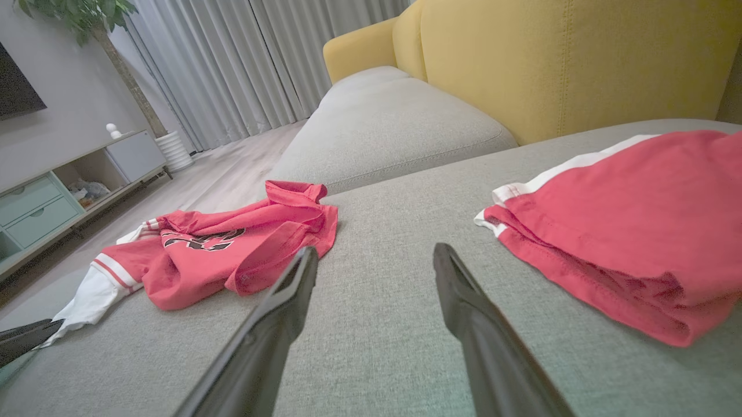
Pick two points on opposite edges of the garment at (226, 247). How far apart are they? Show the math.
Actual span ≈ 30.2 cm
Opposite edges: (73, 299), (337, 211)
Span in the image = √((337 − 73)² + (299 − 211)²) = 278 px
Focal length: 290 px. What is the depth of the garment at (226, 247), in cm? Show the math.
Depth = focal length × actual span ÷ span in the image = 290 × 30.2 ÷ 278 = 31.5 cm
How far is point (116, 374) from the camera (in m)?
0.210
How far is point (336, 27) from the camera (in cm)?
301.1
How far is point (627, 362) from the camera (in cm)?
12.8
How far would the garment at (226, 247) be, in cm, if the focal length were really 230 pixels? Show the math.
Depth = focal length × actual span ÷ span in the image = 230 × 30.2 ÷ 278 = 25.0 cm
